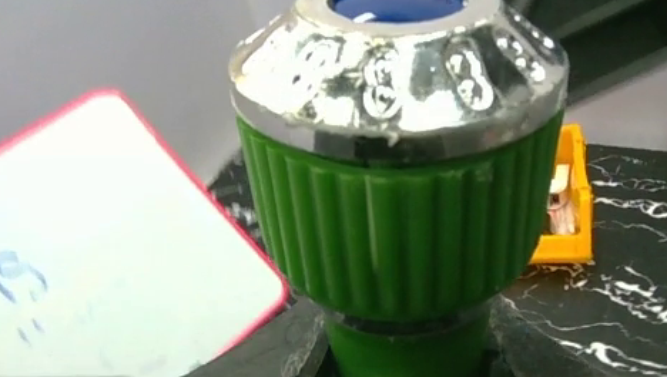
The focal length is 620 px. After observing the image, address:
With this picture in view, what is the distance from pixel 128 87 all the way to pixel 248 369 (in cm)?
82.9

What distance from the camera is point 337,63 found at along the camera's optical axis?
0.064m

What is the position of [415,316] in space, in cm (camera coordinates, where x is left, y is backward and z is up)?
(-1.0, -7.3, -1.5)

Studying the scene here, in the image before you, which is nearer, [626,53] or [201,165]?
[626,53]

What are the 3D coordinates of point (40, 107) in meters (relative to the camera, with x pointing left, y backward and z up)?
(0.335, -0.764, 0.093)

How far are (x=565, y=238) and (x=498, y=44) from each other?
0.598 metres

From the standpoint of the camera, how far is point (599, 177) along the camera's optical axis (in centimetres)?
74.0

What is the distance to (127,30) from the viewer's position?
84.3cm

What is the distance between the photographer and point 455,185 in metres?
0.062

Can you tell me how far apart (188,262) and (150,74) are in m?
0.341

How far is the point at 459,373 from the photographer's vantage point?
8.6 cm

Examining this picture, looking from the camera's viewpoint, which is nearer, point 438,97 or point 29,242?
point 438,97

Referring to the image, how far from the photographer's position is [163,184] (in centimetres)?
67.2

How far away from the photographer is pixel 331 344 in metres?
0.092

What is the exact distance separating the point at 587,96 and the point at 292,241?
16.0 centimetres

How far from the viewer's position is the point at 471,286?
0.072m

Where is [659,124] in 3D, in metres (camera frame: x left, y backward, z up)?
(-0.429, -0.763, 0.085)

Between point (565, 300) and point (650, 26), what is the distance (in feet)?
1.529

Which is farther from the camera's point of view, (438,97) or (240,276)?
(240,276)

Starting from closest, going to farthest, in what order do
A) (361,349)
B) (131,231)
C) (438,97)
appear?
(438,97) → (361,349) → (131,231)

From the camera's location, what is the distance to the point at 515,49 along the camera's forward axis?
66mm

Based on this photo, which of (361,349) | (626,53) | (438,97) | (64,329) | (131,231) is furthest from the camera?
(131,231)
